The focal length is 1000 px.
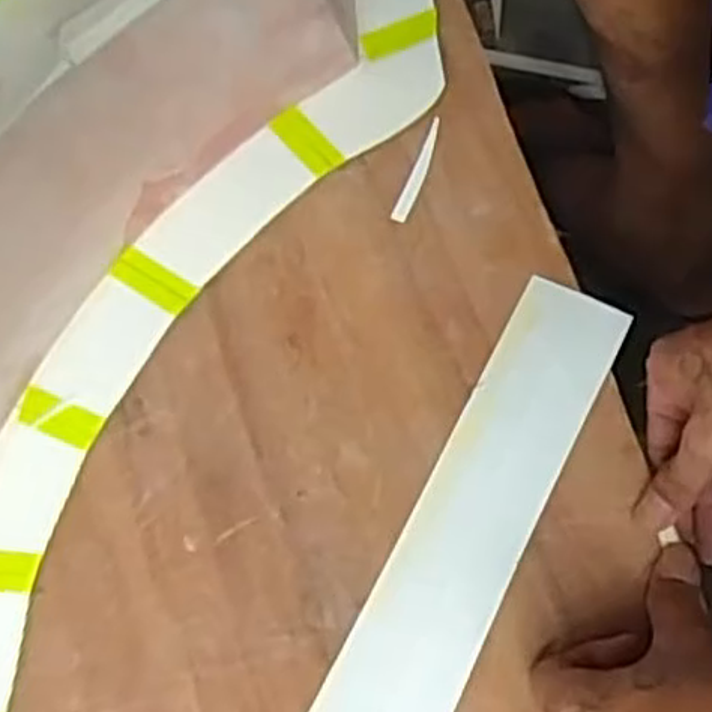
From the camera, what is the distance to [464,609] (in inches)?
18.30

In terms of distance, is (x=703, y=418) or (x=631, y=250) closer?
(x=703, y=418)

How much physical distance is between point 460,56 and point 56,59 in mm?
210

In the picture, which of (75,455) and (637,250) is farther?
(637,250)

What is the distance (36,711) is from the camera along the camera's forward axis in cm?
49.6

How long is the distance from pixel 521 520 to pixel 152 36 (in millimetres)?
273

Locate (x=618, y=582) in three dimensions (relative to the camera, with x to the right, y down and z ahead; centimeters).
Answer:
(12.0, 10.2, 45.4)

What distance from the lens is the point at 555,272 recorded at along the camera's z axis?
19.45 inches

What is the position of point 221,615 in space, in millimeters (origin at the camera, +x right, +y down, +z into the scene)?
(-57, 115, 488)

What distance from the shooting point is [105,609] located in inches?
19.75

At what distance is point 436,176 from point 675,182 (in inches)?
6.05

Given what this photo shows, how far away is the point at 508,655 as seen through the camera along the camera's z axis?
456 mm

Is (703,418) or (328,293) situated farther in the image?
(328,293)

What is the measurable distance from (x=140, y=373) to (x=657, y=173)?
12.07 inches

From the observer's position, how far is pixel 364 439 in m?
0.494

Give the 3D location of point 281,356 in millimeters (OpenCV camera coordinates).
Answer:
(-35, -1, 516)

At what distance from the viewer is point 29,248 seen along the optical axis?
0.495 m

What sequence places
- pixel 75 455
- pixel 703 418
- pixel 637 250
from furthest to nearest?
1. pixel 637 250
2. pixel 75 455
3. pixel 703 418

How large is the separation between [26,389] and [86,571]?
96 millimetres

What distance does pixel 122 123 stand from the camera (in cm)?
47.7

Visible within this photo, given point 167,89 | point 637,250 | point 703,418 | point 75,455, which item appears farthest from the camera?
point 637,250

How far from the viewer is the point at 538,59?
79.1cm

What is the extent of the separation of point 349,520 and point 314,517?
17 mm
